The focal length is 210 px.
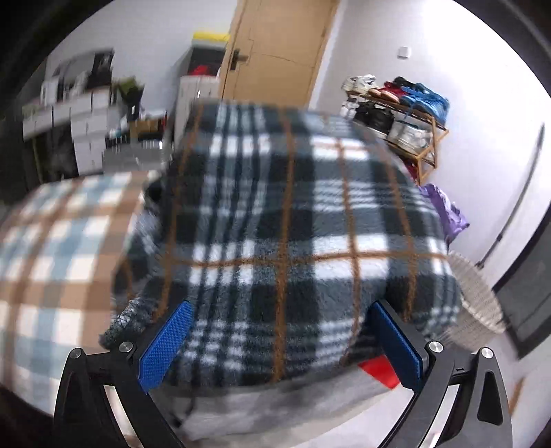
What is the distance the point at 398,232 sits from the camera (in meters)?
0.12

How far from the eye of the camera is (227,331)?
0.320 feet

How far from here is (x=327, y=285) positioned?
0.10m

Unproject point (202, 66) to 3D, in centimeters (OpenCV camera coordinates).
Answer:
(-53.5, -115.4, 101.2)

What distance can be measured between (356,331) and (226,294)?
0.230ft

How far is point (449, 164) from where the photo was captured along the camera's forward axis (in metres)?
0.78

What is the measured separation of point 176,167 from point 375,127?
3.557 ft

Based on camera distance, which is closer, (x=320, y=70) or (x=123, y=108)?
(x=123, y=108)

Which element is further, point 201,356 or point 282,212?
point 282,212

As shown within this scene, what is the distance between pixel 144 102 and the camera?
3.903 feet

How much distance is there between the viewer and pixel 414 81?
32.96 inches

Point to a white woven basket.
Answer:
(479,300)

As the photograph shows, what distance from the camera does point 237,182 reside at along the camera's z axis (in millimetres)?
129

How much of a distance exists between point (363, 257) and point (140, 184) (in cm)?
63.8

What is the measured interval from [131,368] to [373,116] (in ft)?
3.95

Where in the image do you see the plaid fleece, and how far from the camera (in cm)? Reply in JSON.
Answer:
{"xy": [293, 224], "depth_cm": 11.8}

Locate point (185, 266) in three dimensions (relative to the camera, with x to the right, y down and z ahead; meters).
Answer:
(-0.054, 0.016, 0.111)

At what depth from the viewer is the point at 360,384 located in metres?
0.14
